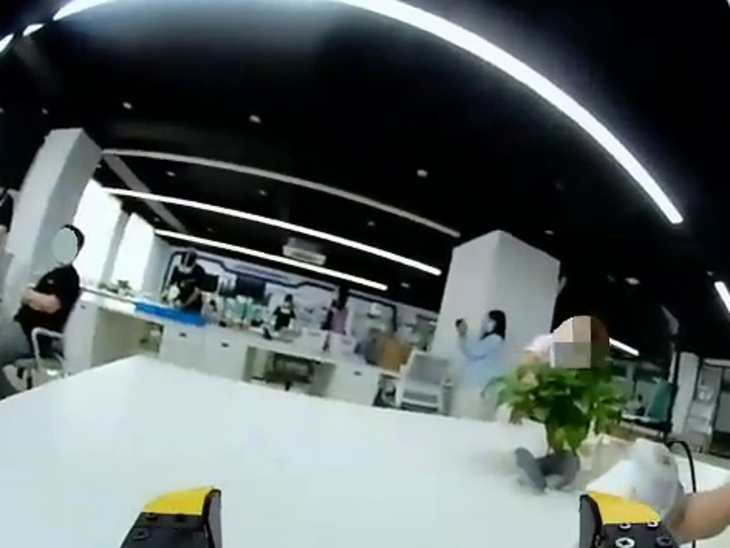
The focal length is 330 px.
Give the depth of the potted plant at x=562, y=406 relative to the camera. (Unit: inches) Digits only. 23.6
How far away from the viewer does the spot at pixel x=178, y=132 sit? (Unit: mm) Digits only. 2634
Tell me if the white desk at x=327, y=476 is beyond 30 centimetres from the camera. Yes.
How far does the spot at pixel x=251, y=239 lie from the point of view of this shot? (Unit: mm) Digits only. 4943
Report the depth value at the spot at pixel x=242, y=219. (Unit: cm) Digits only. 495.5
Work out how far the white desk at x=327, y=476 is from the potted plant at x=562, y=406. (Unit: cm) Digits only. 53.8
